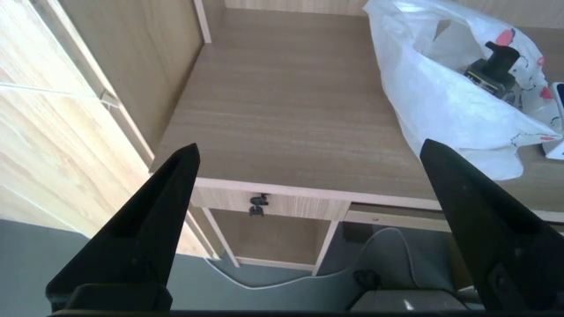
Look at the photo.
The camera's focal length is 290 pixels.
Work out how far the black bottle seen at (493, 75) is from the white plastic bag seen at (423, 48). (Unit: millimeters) 131mm.
